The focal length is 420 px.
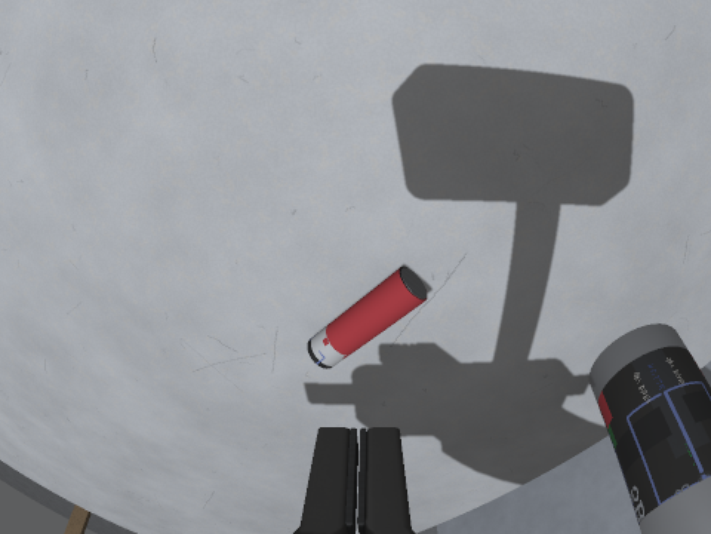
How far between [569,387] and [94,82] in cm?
23.7

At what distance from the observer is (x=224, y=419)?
0.691ft

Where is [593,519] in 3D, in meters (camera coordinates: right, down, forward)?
(0.325, 0.354, 0.439)

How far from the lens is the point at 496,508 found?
602 mm

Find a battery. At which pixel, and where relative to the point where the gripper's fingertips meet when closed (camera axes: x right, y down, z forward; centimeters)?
[368, 318], offset (0.4, -3.2, 2.9)

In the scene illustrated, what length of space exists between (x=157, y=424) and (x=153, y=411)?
0.59 inches

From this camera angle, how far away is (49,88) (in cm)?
11.1

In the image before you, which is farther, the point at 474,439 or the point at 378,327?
the point at 474,439

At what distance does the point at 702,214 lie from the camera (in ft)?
0.397

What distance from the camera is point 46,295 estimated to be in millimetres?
169

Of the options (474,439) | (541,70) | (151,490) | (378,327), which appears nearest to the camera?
(541,70)

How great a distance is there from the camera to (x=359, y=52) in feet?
0.343

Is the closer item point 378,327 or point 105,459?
point 378,327

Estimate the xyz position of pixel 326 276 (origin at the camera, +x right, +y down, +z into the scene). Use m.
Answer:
(-0.010, 0.003, 0.150)

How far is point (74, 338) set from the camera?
0.606ft

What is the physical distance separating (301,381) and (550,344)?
0.112 m

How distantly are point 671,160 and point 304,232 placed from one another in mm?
131

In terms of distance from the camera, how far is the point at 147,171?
5.08 inches

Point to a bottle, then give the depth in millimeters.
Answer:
(673, 438), 113 millimeters
